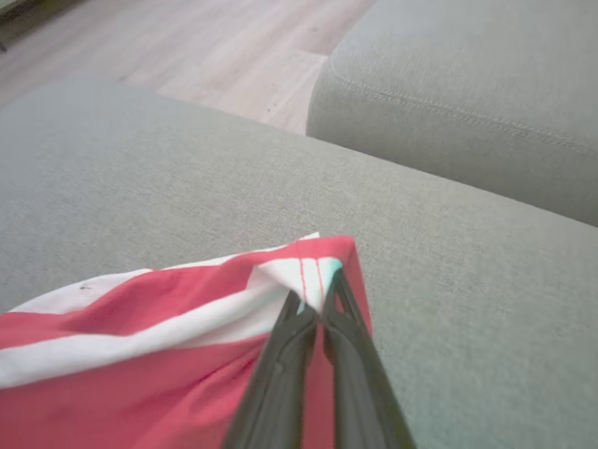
- the spot at pixel x=430, y=140 further than 90cm from cam
(yes/no)
- no
- Distance of the spot at pixel x=66, y=229 from the lens?
- about 28.0cm
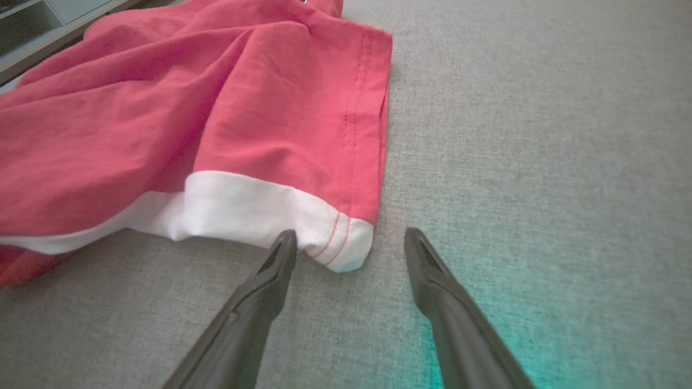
- the spot at pixel x=220, y=229 further than 7cm from cam
(yes/no)
- yes
- Distance of the spot at pixel x=540, y=356 from the lens?
- about 8.3cm
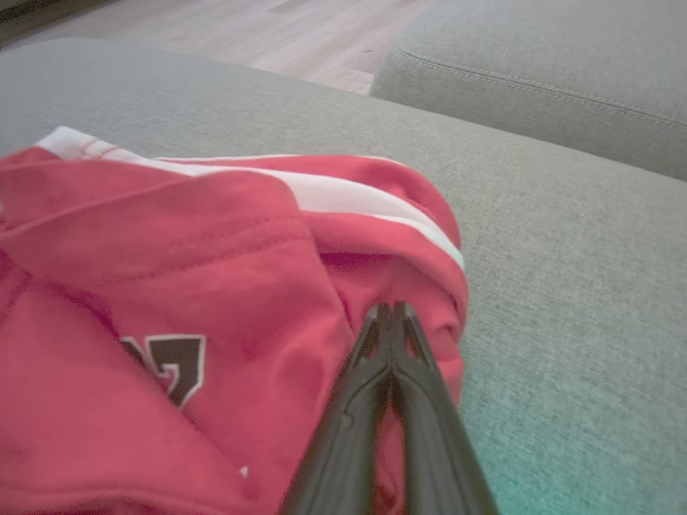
- the spot at pixel x=478, y=287 further than 20cm from cam
(yes/no)
- no
- Distance of the spot at pixel x=549, y=132 from the lens?
- about 37.3cm
